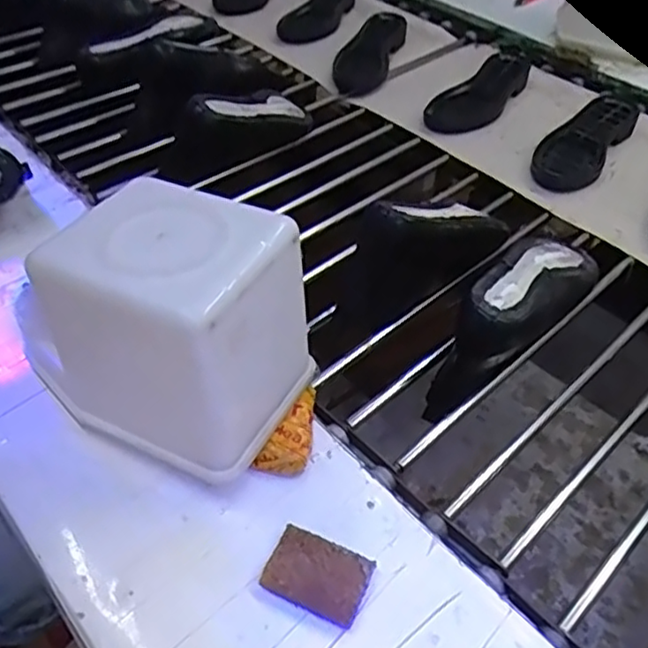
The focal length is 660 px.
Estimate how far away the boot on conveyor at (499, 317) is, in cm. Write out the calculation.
Endpoints: (422, 417), (589, 256)
Actual size ≈ 23.6 cm
Size in the image = √((589 - 422)² + (417 - 256)²) = 232 px
Distance = focal length · actual size / size in the image = 660 · 23.6 / 232 = 67.1 cm
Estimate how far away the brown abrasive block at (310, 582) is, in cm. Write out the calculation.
Endpoints: (272, 552), (363, 596)
Actual size ≈ 7.1 cm
Size in the image = √((363 - 272)² + (596 - 552)²) = 101 px
Distance = focal length · actual size / size in the image = 660 · 7.1 / 101 = 46.4 cm
